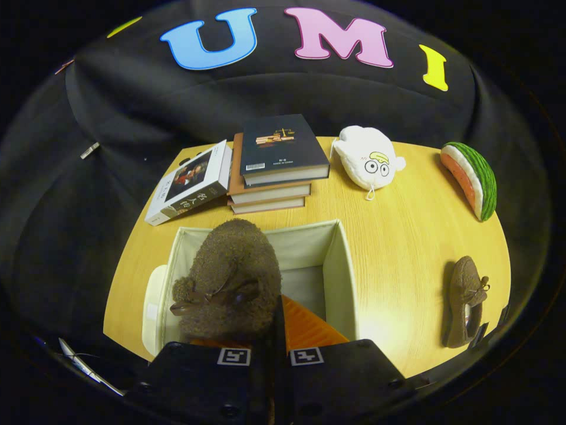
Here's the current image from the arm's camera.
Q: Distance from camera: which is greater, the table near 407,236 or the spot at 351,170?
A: the spot at 351,170
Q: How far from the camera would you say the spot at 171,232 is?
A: around 16.8 in
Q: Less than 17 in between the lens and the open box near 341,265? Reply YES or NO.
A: YES
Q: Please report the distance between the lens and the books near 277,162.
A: around 13.8 in
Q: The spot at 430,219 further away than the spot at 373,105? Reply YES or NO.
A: NO
